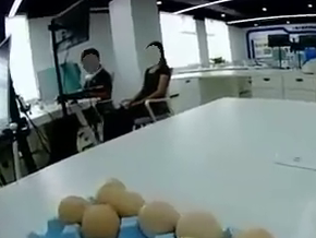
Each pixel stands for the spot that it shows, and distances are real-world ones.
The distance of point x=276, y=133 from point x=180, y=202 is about 33.7 centimeters.
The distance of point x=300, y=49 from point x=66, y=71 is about 527.2 centimeters.
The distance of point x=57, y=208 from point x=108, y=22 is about 544.4 centimeters.
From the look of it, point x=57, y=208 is 32.9 centimeters from the camera.
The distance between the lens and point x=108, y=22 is 507.6 centimeters.
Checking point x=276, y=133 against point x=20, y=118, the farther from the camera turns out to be point x=20, y=118.
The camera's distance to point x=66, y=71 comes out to 167.1 centimeters.
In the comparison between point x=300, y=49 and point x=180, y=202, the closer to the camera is point x=180, y=202.
